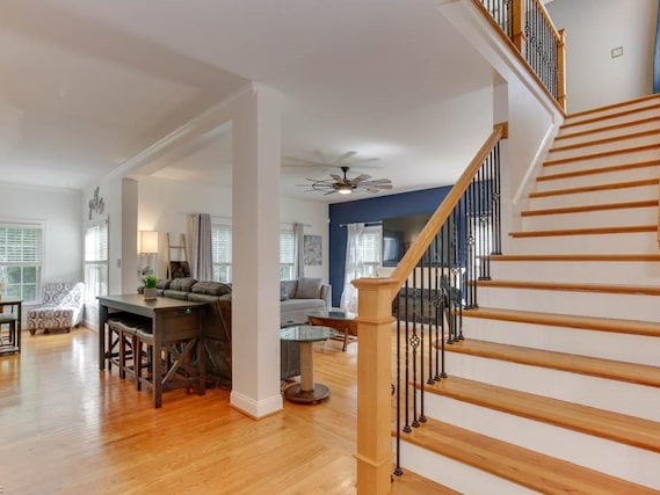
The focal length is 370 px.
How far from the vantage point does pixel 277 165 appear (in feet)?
10.3

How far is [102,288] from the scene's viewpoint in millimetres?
6354

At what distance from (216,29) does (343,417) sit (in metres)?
2.91

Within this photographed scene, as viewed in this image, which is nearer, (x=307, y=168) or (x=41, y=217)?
(x=307, y=168)

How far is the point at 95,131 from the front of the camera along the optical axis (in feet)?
13.4

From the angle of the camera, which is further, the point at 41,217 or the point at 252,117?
the point at 41,217

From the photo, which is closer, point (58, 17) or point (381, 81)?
point (58, 17)

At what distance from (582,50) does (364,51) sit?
4.52 meters

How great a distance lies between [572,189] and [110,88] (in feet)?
12.7

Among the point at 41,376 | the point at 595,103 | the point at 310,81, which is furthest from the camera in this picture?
the point at 595,103

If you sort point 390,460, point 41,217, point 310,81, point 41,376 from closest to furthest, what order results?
point 390,460
point 310,81
point 41,376
point 41,217

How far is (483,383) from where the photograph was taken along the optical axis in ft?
6.82

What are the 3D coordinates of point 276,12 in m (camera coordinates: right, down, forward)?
(-0.31, -1.37, 2.17)

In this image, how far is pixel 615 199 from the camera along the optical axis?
2.82m

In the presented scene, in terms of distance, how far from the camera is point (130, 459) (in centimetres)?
235

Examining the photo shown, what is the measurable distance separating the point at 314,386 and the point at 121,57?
3.13 meters

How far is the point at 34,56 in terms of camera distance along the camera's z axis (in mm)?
2578

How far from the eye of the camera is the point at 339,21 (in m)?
2.25

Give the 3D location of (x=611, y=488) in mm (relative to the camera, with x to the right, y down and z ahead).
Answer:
(1085, 928, 1428)

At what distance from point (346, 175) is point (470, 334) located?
420 centimetres

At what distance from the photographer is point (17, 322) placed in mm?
5043

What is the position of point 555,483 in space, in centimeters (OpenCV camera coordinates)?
(89, 94, 148)

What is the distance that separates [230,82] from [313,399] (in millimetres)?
2748
